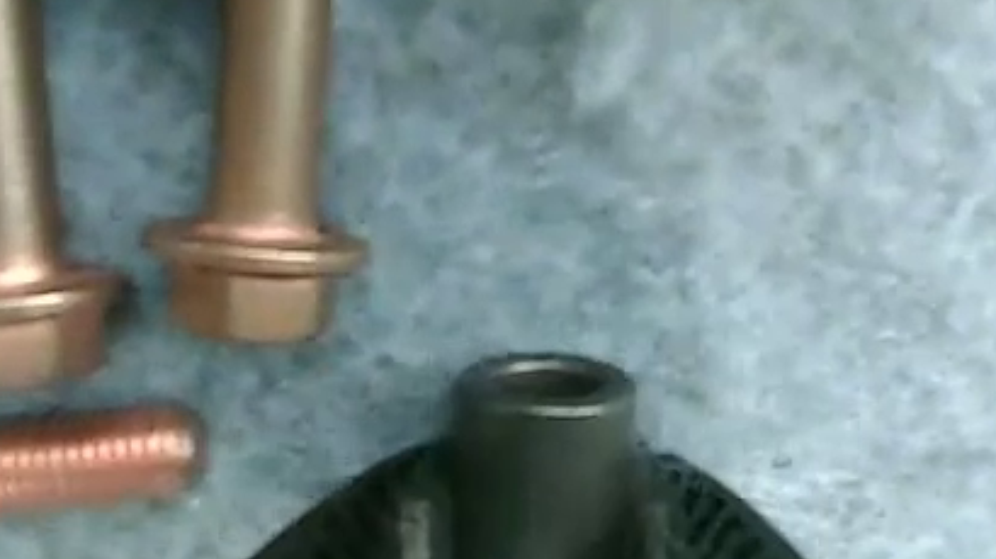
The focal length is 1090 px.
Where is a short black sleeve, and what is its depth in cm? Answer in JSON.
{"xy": [542, 436], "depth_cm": 10.3}
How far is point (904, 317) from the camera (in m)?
0.12
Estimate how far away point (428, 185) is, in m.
0.11
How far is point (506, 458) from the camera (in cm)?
10.4
